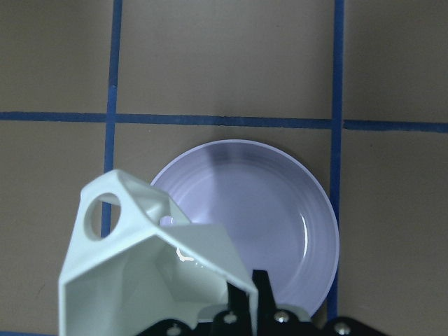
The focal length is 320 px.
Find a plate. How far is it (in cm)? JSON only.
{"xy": [245, 185], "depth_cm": 33.2}
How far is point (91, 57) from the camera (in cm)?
34.9
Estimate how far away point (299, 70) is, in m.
0.34
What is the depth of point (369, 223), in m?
0.33
